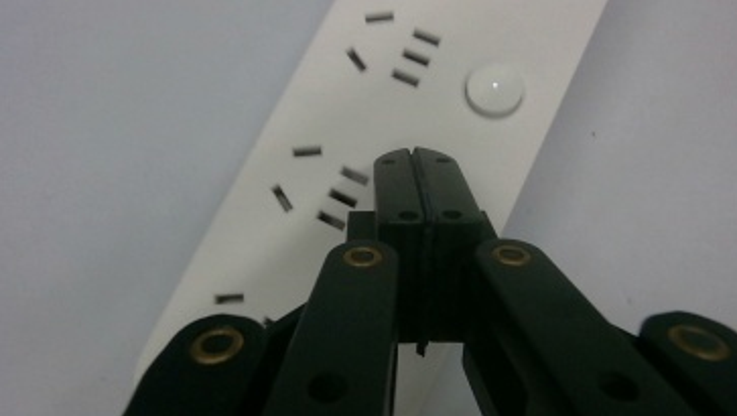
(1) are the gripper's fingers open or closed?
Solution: the gripper's fingers are closed, with their tips together.
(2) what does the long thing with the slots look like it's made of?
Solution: it looks like it's made of white plastic.
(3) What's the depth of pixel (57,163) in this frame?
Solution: 16.2 centimetres
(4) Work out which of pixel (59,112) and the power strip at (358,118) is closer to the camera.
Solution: The power strip at (358,118)
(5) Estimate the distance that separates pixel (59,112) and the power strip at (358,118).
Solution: 12.3 centimetres
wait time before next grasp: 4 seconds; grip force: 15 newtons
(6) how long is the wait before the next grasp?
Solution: 4 seconds
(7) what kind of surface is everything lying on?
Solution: a plain, pale greyish surface
